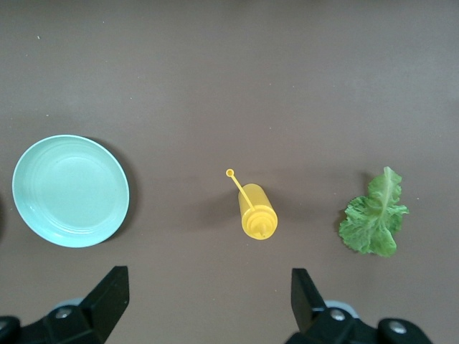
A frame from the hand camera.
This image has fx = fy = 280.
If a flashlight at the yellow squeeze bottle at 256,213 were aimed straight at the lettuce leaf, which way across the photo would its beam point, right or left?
Right.
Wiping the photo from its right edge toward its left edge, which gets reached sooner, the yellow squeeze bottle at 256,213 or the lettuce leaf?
The lettuce leaf.
